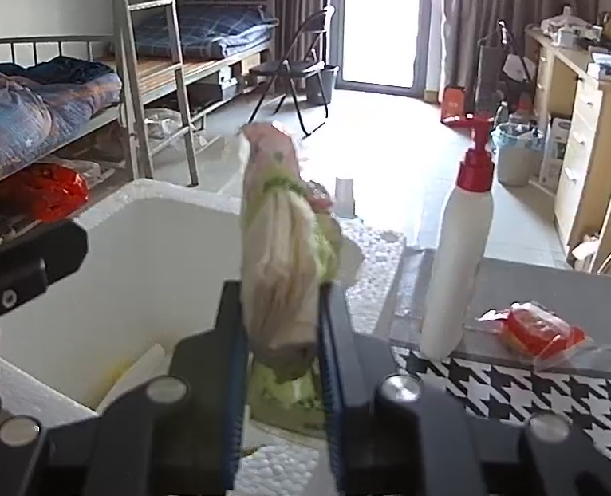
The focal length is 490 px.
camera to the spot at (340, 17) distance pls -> The camera is 3.56 meters from the spot at (340, 17).
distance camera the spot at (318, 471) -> Maybe 0.15 meters.
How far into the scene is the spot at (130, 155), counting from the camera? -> Depth: 2.13 meters.
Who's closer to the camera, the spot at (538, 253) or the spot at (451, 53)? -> Going with the spot at (538, 253).
